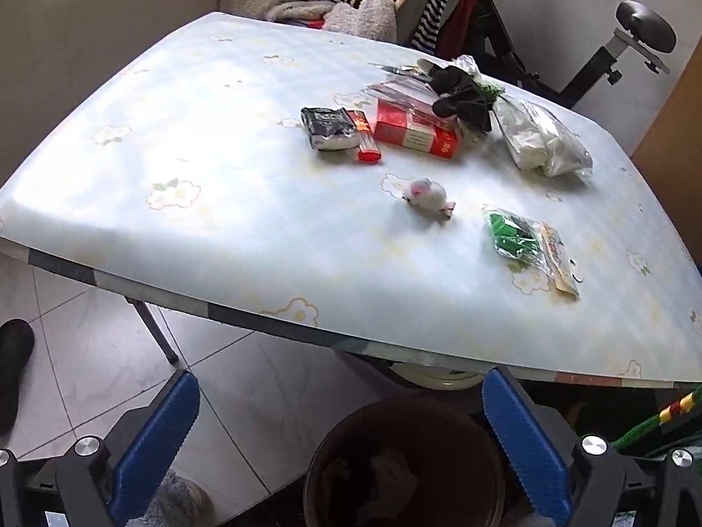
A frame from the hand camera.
Along the image's vertical axis, the green packet is displaced from the lighter in this direction: down.
To sit at the horizontal centre of the frame, the white bag at pixel (541, 138) should move left.
Measured against the green packet, the dark pack falls to the left in the image.
Toward the black glove, the green packet must move in the image in this vertical direction: up.
The white bag at pixel (541, 138) is placed, relative to the red box at pixel (417, 131), to the right in this shot.
The side of the image the white bag at pixel (541, 138) must move toward to reach the lighter is the left.
Vertical direction in the photo, the bin at pixel (403, 494) to the white bag at pixel (541, 138): up.
